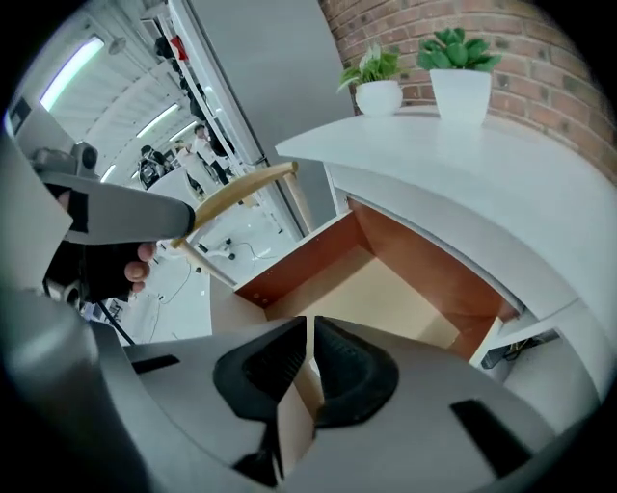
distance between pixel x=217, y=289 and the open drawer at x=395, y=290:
31.0 centimeters
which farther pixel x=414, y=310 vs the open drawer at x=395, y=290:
The open drawer at x=395, y=290
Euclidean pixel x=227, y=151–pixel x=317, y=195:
69.9 centimeters
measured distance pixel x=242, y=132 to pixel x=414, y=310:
69.0 centimeters
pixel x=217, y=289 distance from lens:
20.4 centimeters
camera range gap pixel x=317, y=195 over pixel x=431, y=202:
62.2 centimeters
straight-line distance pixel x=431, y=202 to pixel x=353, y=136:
8.6 centimeters
